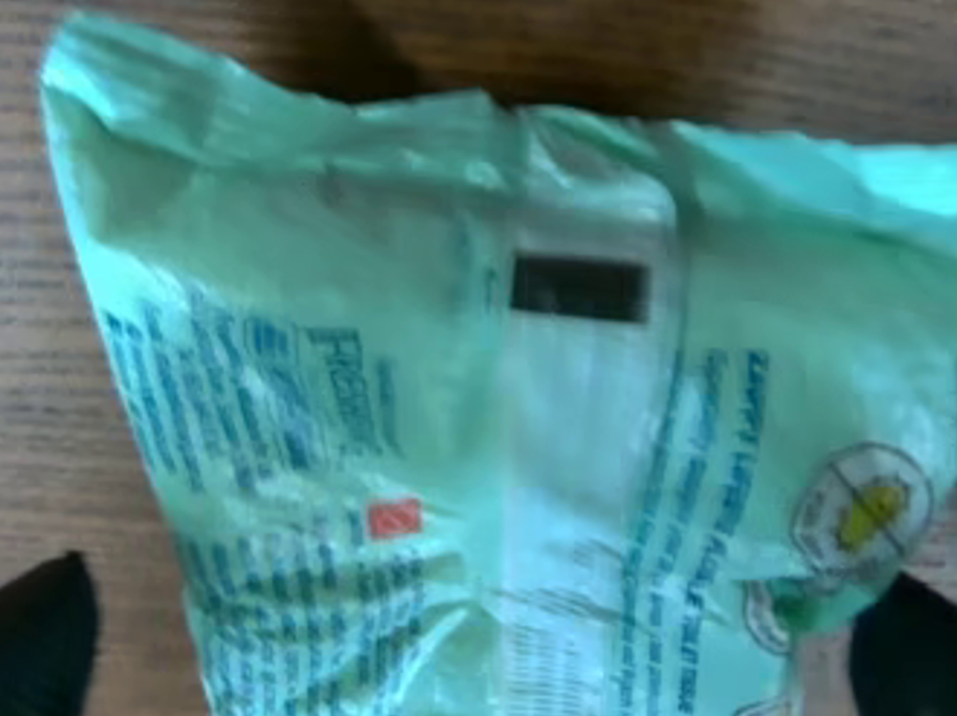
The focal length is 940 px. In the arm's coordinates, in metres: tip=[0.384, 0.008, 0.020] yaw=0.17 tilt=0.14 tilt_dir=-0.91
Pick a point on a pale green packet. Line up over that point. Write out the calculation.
Pale green packet: pixel (543, 352)
Spot straight below the gripper: (470, 609)
Error right in the picture: about 0.006 m
Error up in the picture: about 0.031 m
Picture right, in the arm's axes = (cos(yaw), sin(yaw)) = (cos(0.17), sin(0.17)) = (0.986, 0.169)
Picture up, in the arm's axes = (-sin(yaw), cos(yaw)) = (-0.169, 0.986)
Move = error right * picture right + error up * picture up = 0.006 * (0.986, 0.169) + 0.031 * (-0.169, 0.986) = (0.001, 0.032) m
Goal = tip + move = (0.384, 0.008) + (0.001, 0.032) = (0.385, 0.040) m
Distance to move = sqrt(0.001^2 + 0.032^2) = 0.032 m
Already lined up (within 0.02 m)? 0.032 >= 0.02, so no
